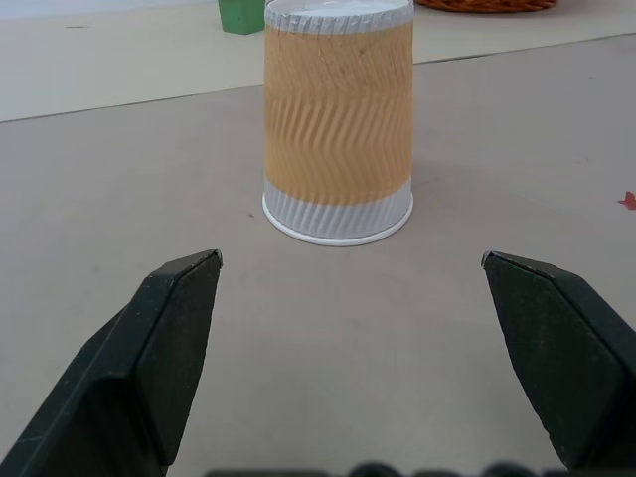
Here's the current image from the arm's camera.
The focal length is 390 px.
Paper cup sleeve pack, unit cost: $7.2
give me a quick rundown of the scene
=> A tan and white ribbed paper cup stands on a greyish surface, with two dark gripper fingers open in front of it. Behind it, on a cream surface, are part of a green object and part of an orange-brown woven item. A small red bit shows at the right edge.
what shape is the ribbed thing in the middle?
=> Roughly cylindrical, slightly tapered
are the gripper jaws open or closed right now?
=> The jaws are open with nothing between their tips.
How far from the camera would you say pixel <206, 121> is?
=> Around 26.8 cm.
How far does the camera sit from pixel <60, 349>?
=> Around 12.9 cm.
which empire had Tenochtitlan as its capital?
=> The Aztec Empire
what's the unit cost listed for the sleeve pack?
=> The listed unit cost is $7.2.
